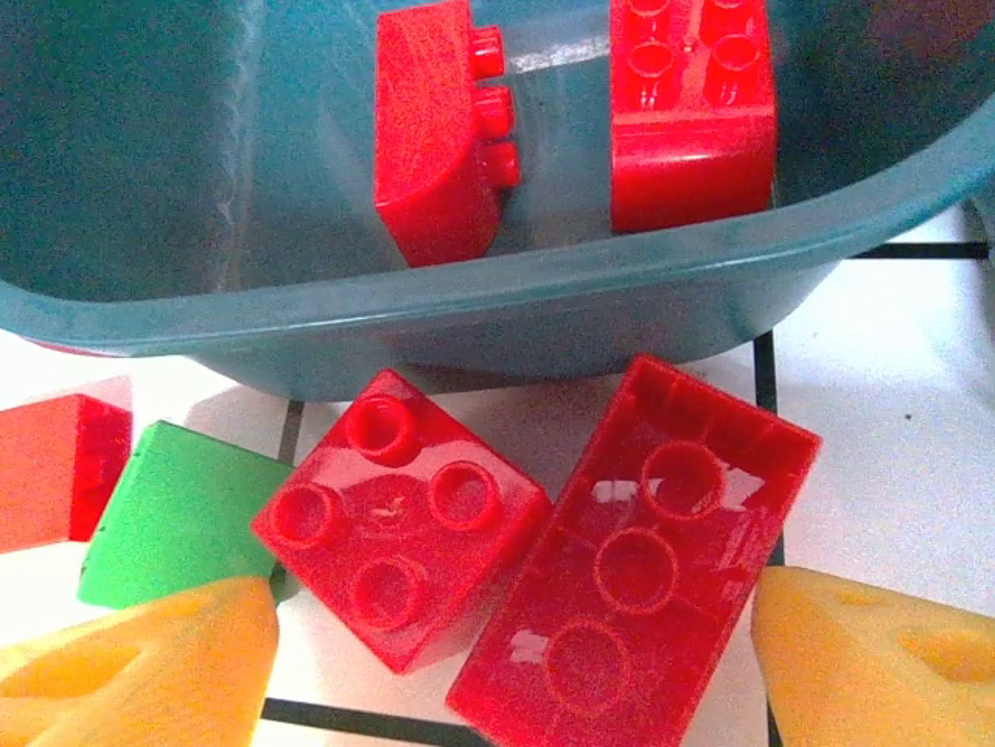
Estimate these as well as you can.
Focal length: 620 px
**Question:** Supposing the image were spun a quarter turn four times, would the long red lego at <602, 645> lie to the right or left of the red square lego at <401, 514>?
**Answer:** right

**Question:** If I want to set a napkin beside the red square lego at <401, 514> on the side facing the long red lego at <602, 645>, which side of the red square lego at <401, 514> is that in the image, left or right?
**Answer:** right

